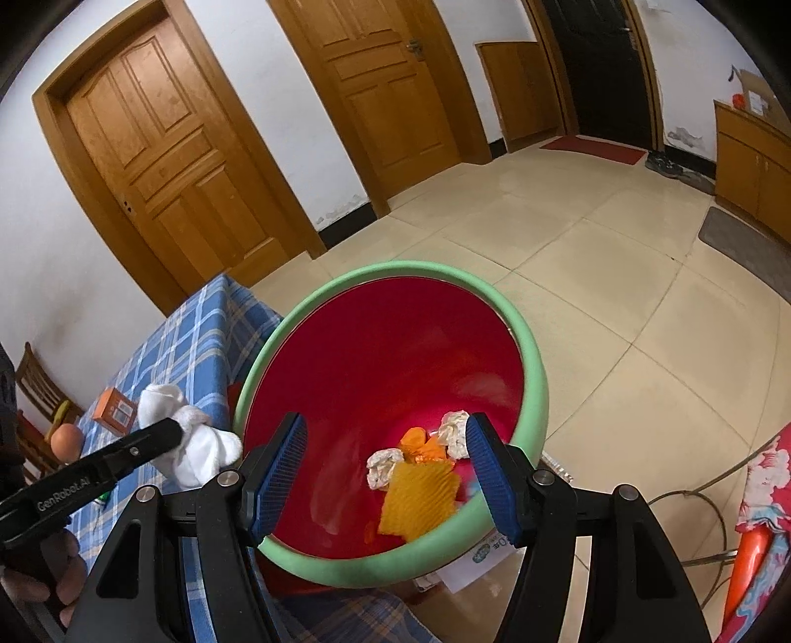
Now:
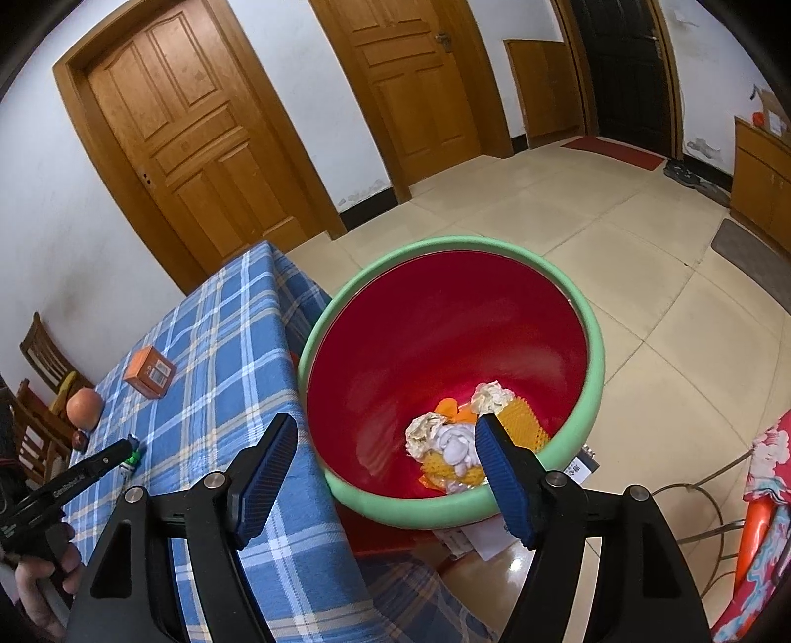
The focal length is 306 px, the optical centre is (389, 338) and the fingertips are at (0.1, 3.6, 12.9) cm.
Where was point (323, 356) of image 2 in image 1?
[262, 397]
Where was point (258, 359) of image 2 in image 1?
[196, 403]
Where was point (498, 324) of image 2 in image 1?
[453, 348]
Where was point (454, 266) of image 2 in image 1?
[394, 293]
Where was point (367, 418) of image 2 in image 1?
[324, 460]
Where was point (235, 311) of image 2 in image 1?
[186, 351]
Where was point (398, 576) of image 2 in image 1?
[352, 612]
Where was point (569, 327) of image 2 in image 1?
[511, 356]
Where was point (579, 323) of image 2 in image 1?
[517, 349]
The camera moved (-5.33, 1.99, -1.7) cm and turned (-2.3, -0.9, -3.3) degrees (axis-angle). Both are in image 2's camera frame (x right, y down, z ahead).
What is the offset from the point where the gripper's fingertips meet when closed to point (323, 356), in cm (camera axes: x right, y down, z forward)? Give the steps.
Same point in image 1: (262, 397)
Lens distortion: too large to triangulate
Depth by eye: about 28.1 cm
Right of the camera = (x - centre x) * depth / focal length = (323 - 389) * 28.1 / 306 = -6.1 cm
Down from the camera = (y - centre y) * depth / focal length = (356 - 338) * 28.1 / 306 = 1.7 cm
From the fingertips = (right, down, depth) - fingertips = (-6.1, 1.7, 28.1) - (0.1, 3.6, 12.9) = (-6.2, -1.9, 15.2) cm
Between the fingers? no
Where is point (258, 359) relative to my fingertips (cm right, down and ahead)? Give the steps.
Same point in image 1: (196, 403)
Lens distortion: too large to triangulate
Depth by eye: about 24.2 cm
Right of the camera: about -11.1 cm
Down from the camera: about 1.8 cm
From the fingertips = (right, down, depth) - fingertips = (-11.1, 1.8, 24.2) - (0.1, 3.6, 12.9) = (-11.2, -1.8, 11.3) cm
Between the fingers? no
